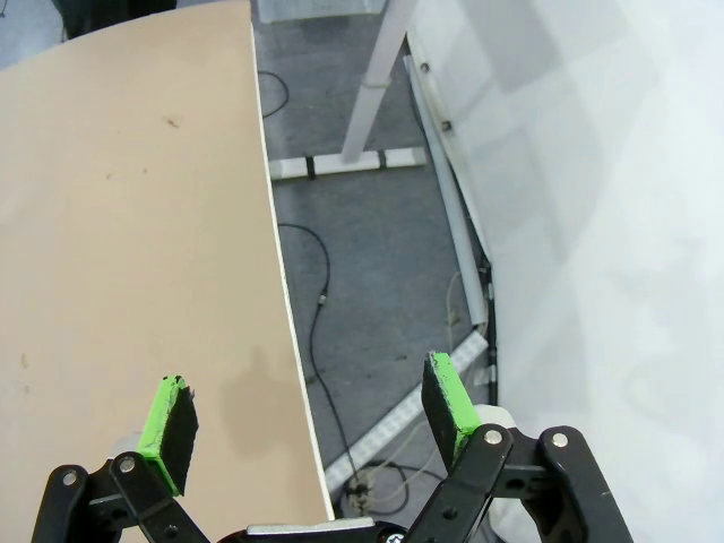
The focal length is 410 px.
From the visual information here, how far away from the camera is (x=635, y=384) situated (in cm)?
63.9

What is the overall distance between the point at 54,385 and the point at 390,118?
1267 millimetres

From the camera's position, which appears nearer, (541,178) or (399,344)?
(541,178)

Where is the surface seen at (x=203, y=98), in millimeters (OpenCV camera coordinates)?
(-140, -158, 321)

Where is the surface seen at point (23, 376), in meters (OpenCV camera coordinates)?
(-0.295, 0.085, 0.264)

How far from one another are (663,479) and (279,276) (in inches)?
30.56

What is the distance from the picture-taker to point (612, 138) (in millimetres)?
589

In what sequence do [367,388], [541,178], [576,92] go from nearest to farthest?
[576,92] → [541,178] → [367,388]

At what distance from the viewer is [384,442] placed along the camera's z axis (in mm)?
1137

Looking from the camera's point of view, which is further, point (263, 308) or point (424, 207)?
point (424, 207)

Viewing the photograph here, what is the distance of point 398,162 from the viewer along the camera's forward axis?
4.238 ft

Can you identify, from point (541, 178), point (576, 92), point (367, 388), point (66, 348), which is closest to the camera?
point (66, 348)

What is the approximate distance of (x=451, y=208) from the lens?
1257mm

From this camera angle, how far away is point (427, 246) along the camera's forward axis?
1245 mm

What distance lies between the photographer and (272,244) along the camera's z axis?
301 mm

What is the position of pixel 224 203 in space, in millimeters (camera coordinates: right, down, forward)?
(-107, -59, 304)

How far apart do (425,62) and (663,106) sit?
104.9 cm

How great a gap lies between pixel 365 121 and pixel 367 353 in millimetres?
652

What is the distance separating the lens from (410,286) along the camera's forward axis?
3.997 feet

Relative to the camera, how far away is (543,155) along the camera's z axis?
81.5 centimetres

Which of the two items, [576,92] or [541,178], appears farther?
[541,178]

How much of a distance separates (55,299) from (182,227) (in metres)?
0.132

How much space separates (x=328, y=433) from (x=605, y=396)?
2.446 ft
